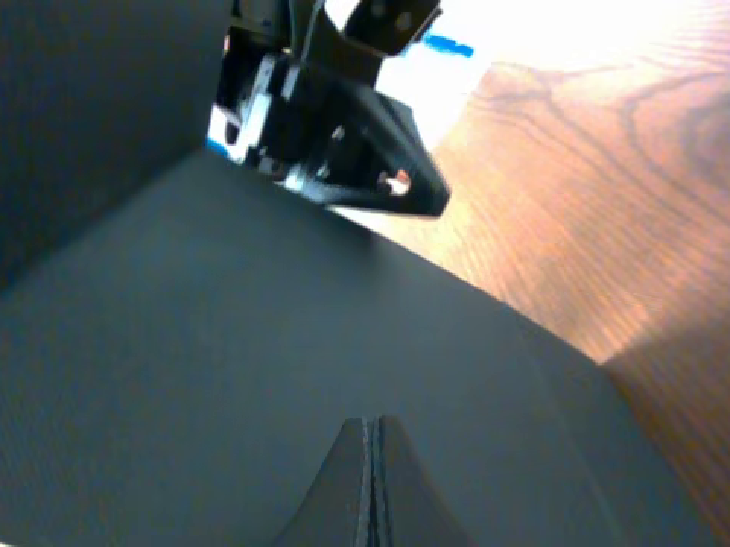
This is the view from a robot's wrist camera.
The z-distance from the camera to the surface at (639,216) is 13 inches.
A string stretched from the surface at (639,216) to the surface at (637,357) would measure 4 inches.
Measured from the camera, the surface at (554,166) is 19 inches away.
